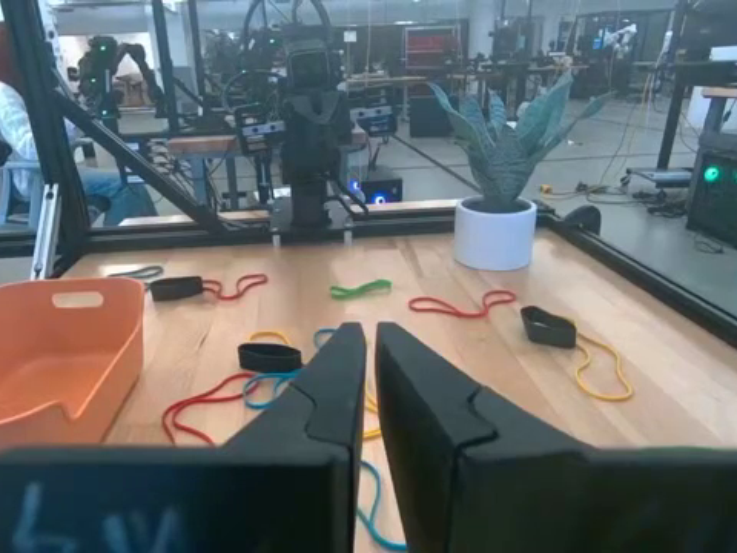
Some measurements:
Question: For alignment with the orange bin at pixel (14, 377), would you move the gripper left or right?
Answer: left

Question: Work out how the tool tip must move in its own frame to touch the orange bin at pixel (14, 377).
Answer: left by 27.9 centimetres, down by 18.2 centimetres and forward by 28.1 centimetres

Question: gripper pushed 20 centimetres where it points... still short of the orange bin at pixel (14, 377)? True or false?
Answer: true

